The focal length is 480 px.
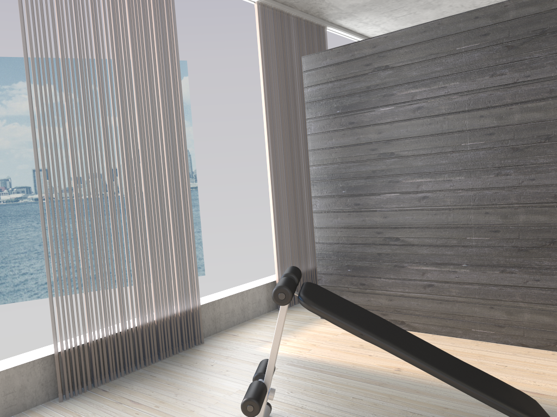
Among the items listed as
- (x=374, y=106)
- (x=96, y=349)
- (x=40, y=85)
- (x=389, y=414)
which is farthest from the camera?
(x=374, y=106)

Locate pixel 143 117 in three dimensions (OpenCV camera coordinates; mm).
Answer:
(-916, -624, 3283)

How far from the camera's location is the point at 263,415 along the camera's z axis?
2.14 meters

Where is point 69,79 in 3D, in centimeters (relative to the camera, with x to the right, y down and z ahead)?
(-123, -76, 283)

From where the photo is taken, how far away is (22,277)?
29207mm

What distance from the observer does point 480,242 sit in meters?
3.14

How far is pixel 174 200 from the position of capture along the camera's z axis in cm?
341

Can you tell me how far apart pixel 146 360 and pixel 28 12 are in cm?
221

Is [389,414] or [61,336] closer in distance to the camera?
[389,414]

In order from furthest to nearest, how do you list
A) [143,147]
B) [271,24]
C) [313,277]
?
[313,277]
[271,24]
[143,147]

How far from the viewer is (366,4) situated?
4.55 metres

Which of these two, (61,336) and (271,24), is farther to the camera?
(271,24)

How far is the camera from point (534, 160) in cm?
290

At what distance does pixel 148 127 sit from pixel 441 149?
6.55 ft

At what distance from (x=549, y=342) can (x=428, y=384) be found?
0.91 metres

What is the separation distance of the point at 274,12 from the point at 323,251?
2198mm

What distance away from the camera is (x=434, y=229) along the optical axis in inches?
131

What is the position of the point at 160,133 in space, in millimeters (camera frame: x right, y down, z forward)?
(-814, -521, 3336)

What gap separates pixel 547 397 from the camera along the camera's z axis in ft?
7.77

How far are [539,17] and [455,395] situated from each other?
2193mm

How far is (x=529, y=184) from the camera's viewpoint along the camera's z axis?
2931 mm

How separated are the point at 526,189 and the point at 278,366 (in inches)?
74.1
